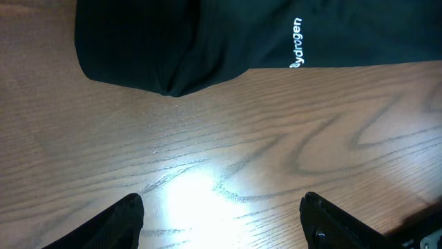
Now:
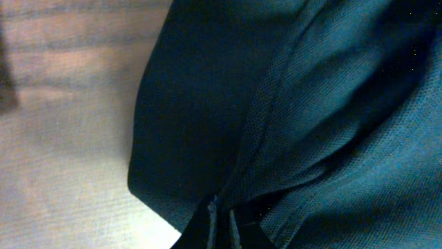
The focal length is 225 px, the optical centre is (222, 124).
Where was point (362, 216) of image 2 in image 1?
[205, 80]
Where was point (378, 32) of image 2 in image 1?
out of view
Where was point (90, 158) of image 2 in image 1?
[47, 50]
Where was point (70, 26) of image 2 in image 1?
out of view
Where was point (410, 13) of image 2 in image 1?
out of view
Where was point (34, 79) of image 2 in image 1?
out of view
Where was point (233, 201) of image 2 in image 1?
on the gripper
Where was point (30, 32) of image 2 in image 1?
out of view
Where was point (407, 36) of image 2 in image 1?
out of view
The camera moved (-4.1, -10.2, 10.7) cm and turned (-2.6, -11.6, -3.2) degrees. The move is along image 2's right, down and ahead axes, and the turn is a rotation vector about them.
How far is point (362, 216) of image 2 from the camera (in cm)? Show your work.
Match in image 1: (205, 80)
Lens distortion: small
With the camera's turn undone = (205, 80) rotated by (2.6, 11.6, 3.2) degrees = (254, 69)
Parallax in y = 69 - 216 = -147 px
Pixels from centre = 69 - 124 = -55 px
Depth = (focal length * move down - pixels from centre * move ahead) / parallax = (225 * (-10.2) - (-55) * 10.7) / (-147) = (-2295 - (-588.5)) / (-147) = -1706.5 / (-147) = 11.6 cm
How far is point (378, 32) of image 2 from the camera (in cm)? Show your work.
Match in image 1: out of view, so can't triangulate
Estimated depth: about 11.6 cm
